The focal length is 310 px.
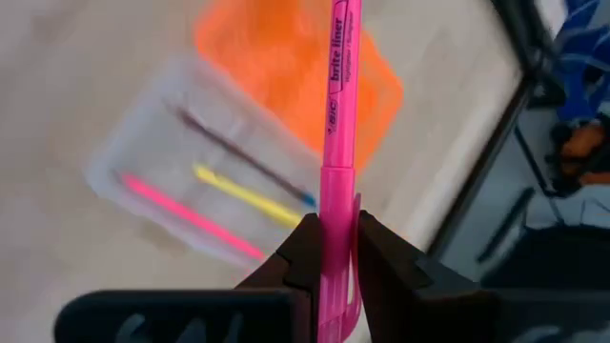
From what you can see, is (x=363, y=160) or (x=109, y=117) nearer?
(x=109, y=117)

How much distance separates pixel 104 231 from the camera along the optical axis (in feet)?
0.84

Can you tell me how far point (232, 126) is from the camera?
30.3 cm

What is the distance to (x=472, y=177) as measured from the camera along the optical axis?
0.51 meters

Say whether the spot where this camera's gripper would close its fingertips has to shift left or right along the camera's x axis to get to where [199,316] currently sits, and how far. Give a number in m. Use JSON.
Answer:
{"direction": "left", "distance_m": 0.023}

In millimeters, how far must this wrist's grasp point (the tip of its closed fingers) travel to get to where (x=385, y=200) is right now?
329

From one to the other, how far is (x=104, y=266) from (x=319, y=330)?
24.3cm

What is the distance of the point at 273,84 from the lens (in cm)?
32.0

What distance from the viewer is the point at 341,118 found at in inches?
3.57

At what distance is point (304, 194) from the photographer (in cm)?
35.2

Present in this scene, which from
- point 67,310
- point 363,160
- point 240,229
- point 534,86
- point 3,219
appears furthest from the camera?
point 534,86

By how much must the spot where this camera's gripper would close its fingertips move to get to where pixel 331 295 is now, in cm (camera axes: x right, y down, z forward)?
(-0.3, 1.8, -1.7)

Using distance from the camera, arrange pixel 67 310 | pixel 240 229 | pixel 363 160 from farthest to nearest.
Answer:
1. pixel 363 160
2. pixel 240 229
3. pixel 67 310

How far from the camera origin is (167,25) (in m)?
0.27

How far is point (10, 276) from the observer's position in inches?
8.99

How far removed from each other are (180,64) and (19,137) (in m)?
0.13

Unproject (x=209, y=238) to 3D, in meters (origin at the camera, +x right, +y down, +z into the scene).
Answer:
(-0.095, 0.065, 0.300)

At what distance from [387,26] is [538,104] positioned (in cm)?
38.0

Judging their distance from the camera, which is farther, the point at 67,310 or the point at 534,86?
the point at 534,86

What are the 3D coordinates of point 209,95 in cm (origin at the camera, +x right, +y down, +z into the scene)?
(-9.1, -7.2, 28.9)

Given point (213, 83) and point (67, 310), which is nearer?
point (67, 310)

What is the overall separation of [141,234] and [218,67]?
6.62 inches

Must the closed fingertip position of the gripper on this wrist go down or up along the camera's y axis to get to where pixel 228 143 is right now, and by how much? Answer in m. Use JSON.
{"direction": "up", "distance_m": 0.047}

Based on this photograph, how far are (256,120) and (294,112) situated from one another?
45 millimetres

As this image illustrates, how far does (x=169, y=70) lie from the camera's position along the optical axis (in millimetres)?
269

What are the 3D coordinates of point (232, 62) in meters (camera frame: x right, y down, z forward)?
(-0.072, -0.106, 0.296)

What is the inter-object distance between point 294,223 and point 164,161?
151 millimetres
